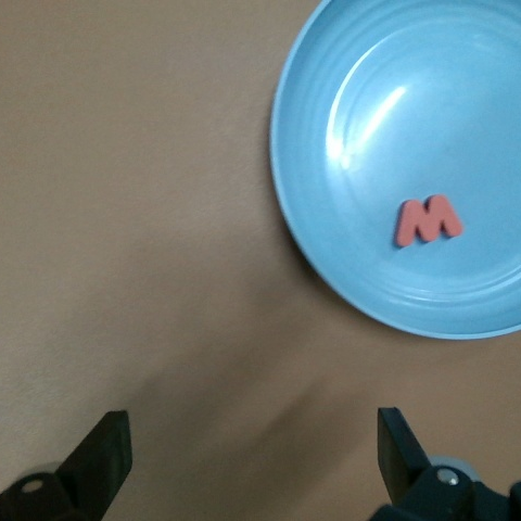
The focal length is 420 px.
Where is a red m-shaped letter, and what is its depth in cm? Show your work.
Pixel: (426, 219)
Edges: (398, 225), (455, 214)
Size in pixels = √((455 − 398)² + (225 − 214)²) = 58 px
True size ≈ 3.2 cm
Depth = focal length × true size ÷ size in pixels = 420 × 3.2 ÷ 58 = 23.2 cm
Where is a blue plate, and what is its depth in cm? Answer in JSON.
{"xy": [483, 103], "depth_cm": 22.6}
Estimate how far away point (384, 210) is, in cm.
22.7
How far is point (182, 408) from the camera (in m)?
0.234
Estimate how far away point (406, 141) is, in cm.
22.5
